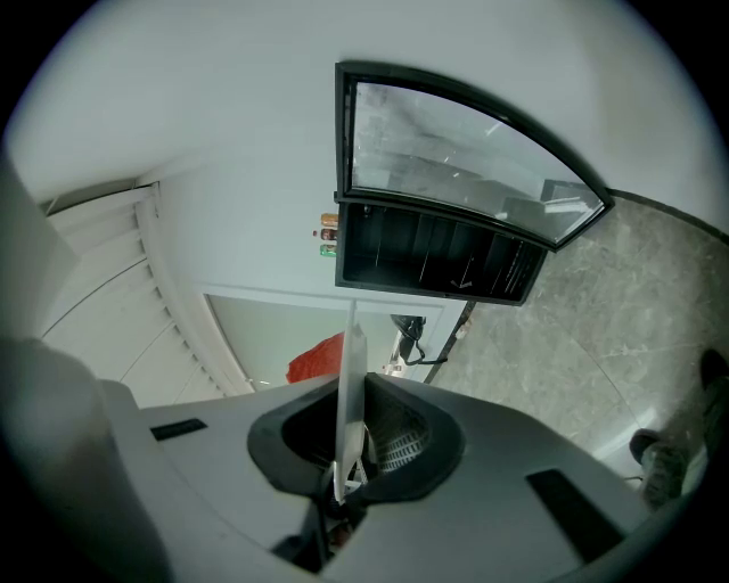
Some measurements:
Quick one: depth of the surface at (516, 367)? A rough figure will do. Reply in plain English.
The surface at (516, 367) appears at a camera distance of 79 cm.
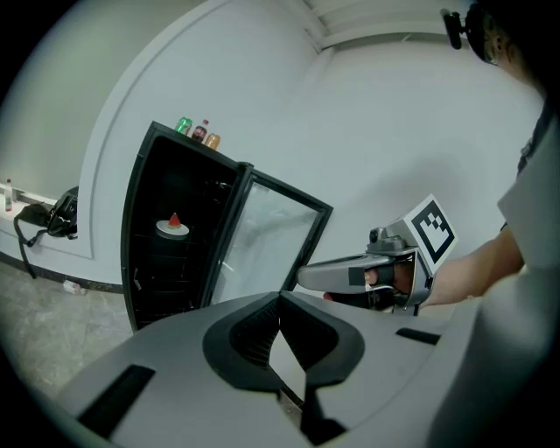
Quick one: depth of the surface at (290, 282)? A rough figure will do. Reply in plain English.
The surface at (290, 282) appears at a camera distance of 61 cm.
